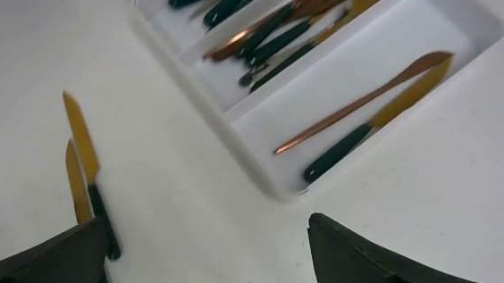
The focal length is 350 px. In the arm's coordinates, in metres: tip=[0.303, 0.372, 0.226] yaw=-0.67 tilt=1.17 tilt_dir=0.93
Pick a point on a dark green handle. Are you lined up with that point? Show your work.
Dark green handle: pixel (340, 150)
Spot straight below the gripper: (231, 256)
Error right in the image ≈ 0.106 m
Error up in the image ≈ 0.097 m
Image right, in the arm's axes = (cos(yaw), sin(yaw)) = (cos(-0.67), sin(-0.67)) = (0.784, -0.621)
Image up, in the arm's axes = (-sin(yaw), cos(yaw)) = (0.621, 0.784)
Move = error right · image right + error up · image up = 0.106 · (0.784, -0.621) + 0.097 · (0.621, 0.784) = (0.143, 0.010) m
Goal = tip + move = (0.303, 0.372) + (0.143, 0.010) = (0.446, 0.382) m
Distance to move = √(0.143² + 0.010²) = 0.143 m
Lined up (within 0.02 m)? 0.143 ≥ 0.02, so no
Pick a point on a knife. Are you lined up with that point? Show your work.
Knife: pixel (84, 144)
Spot straight below the gripper: (231, 256)
Error right in the image ≈ -0.154 m
Error up in the image ≈ 0.118 m
Image right, in the arm's axes = (cos(yaw), sin(yaw)) = (cos(-0.67), sin(-0.67)) = (0.784, -0.621)
Image up, in the arm's axes = (-sin(yaw), cos(yaw)) = (0.621, 0.784)
Move = error right · image right + error up · image up = -0.154 · (0.784, -0.621) + 0.118 · (0.621, 0.784) = (-0.047, 0.188) m
Goal = tip + move = (0.303, 0.372) + (-0.047, 0.188) = (0.256, 0.560) m
Distance to move = √((-0.047)² + 0.188²) = 0.194 m
Lined up (within 0.02 m)? 0.194 ≥ 0.02, so no
